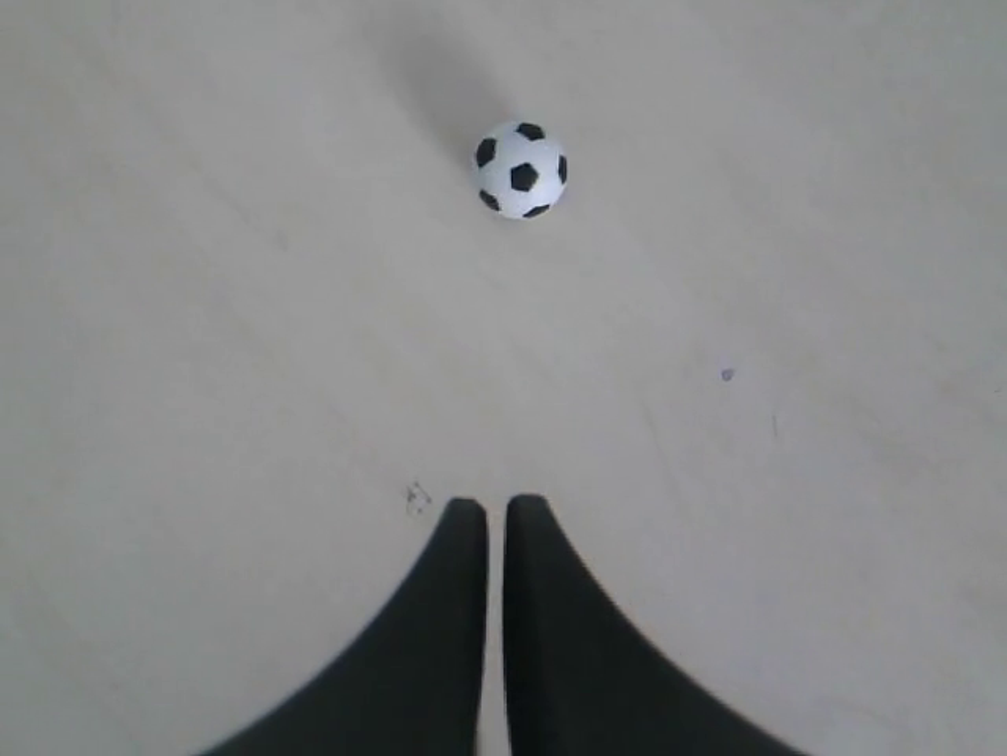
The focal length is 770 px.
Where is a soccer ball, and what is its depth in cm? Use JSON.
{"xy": [520, 164], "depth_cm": 27.0}
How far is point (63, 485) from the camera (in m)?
0.312
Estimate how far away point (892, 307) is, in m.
0.283
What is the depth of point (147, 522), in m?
0.307
